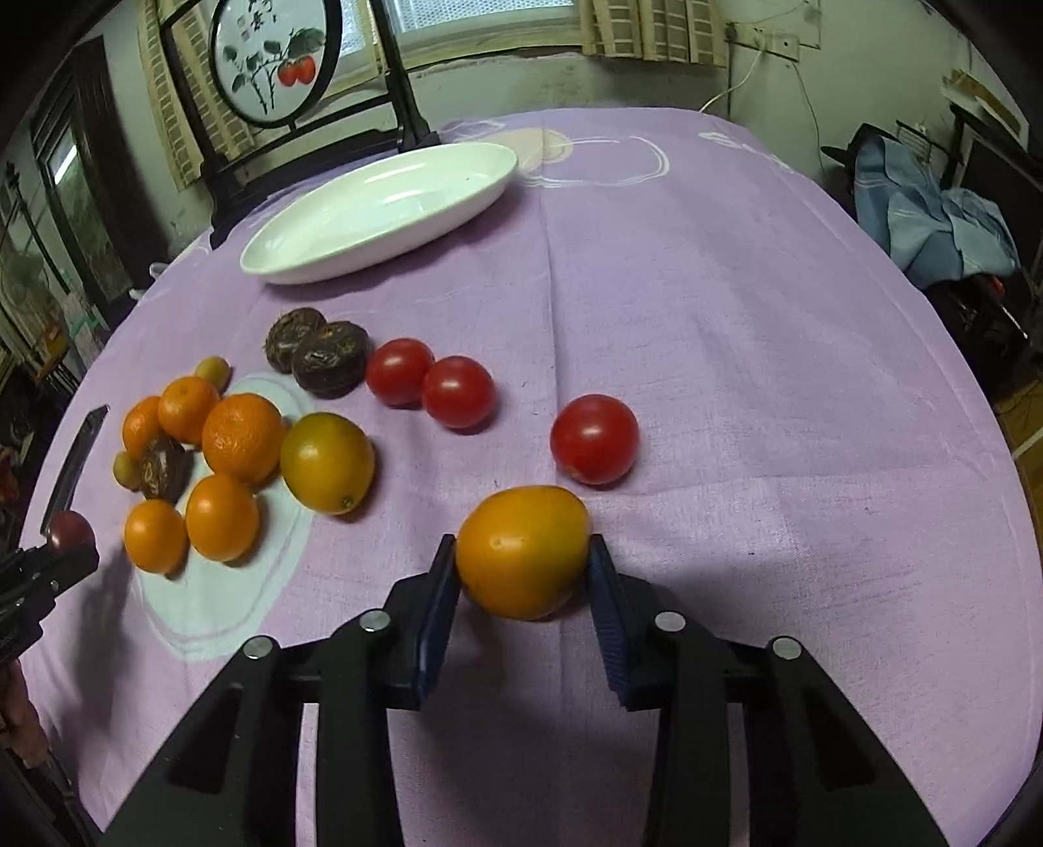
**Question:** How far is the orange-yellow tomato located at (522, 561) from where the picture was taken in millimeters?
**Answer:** About 100 millimeters

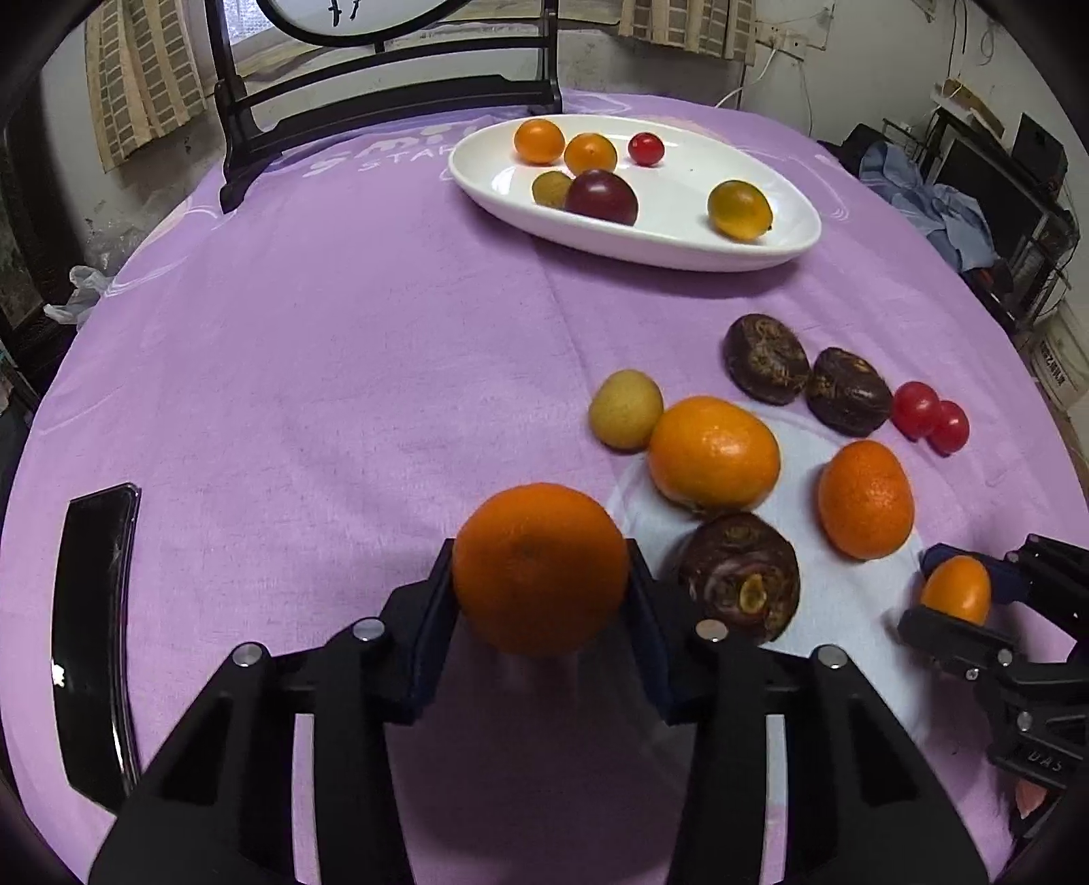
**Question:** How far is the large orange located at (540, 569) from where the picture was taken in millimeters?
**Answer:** About 91 millimeters

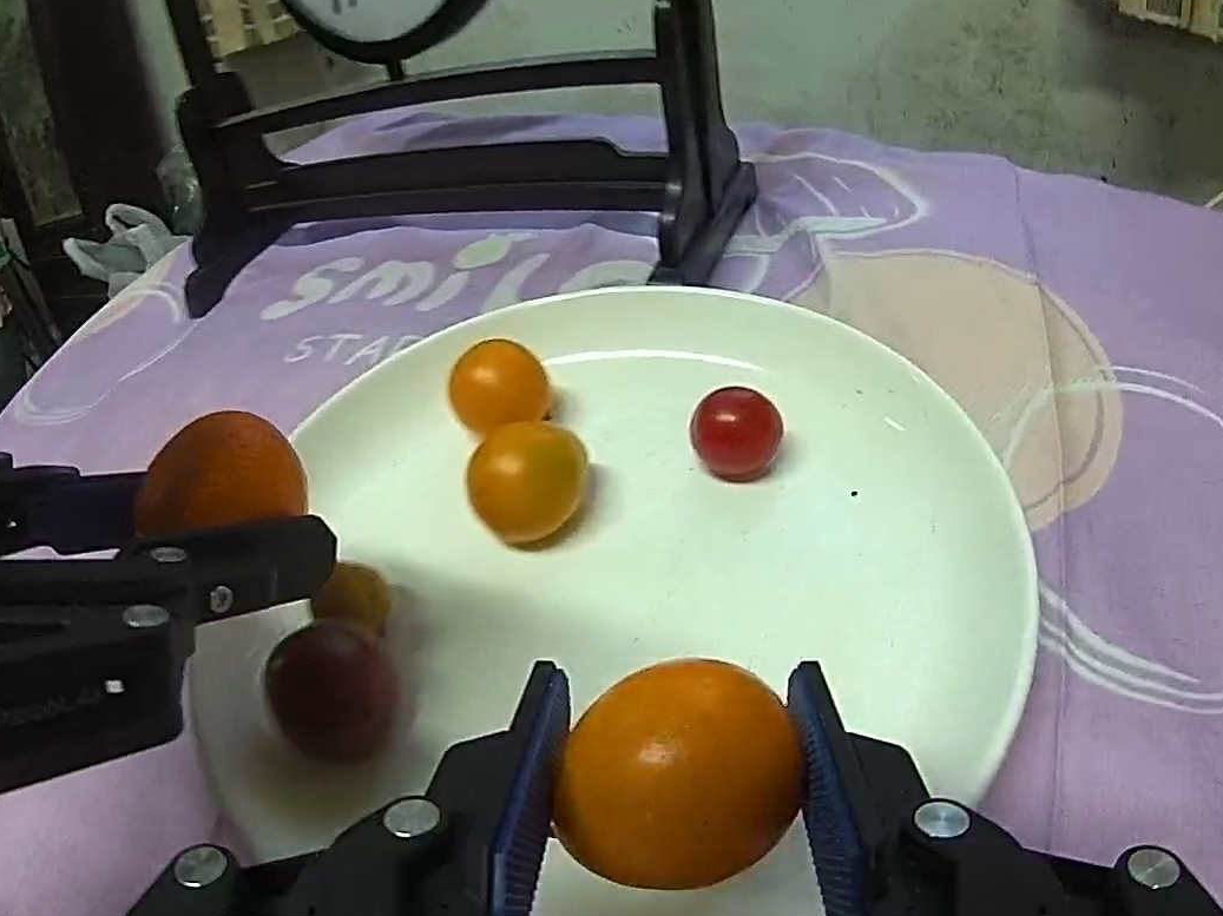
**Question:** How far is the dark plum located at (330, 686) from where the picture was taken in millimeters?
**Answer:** About 168 millimeters

